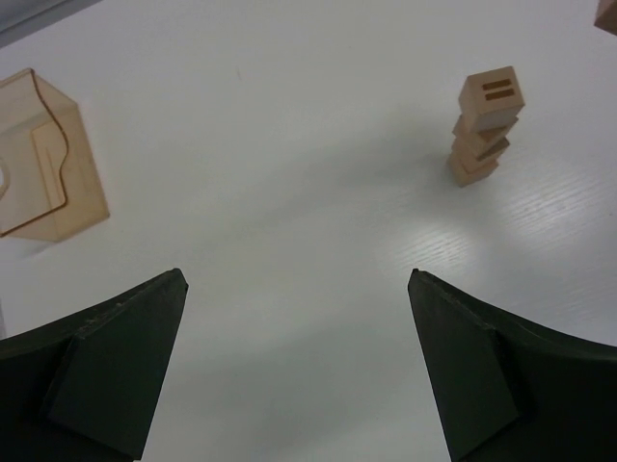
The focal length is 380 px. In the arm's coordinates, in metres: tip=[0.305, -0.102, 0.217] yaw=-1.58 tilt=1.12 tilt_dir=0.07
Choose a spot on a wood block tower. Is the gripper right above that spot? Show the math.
Wood block tower: pixel (492, 101)
Going straight down, the gripper lands at: (340, 303)
Error right in the picture ≈ 0.113 m
Error up in the picture ≈ 0.122 m
Picture right, in the arm's axes = (cos(yaw), sin(yaw)) = (cos(-1.58), sin(-1.58)) = (-0.009, -1.000)
Picture up, in the arm's axes = (-sin(yaw), cos(yaw)) = (1.000, -0.009)
Move = error right · picture right + error up · picture up = 0.113 · (-0.009, -1.000) + 0.122 · (1.000, -0.009) = (0.121, -0.114) m
Target = tip + move = (0.305, -0.102) + (0.121, -0.114) = (0.426, -0.216) m
Distance to move = √(0.121² + (-0.114)²) = 0.166 m
Lined up (within 0.02 m)? 0.166 ≥ 0.02, so no
